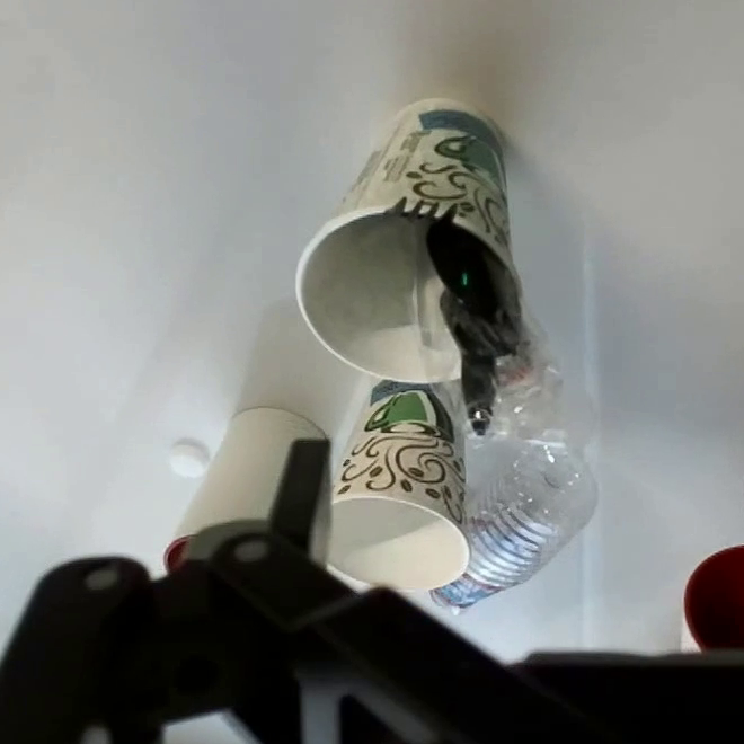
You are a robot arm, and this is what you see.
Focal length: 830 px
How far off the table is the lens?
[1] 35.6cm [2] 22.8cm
[1] 35.6cm
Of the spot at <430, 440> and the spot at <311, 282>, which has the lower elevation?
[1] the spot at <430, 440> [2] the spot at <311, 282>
[1] the spot at <430, 440>
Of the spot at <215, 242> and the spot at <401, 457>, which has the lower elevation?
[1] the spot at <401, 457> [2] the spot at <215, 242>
[2] the spot at <215, 242>
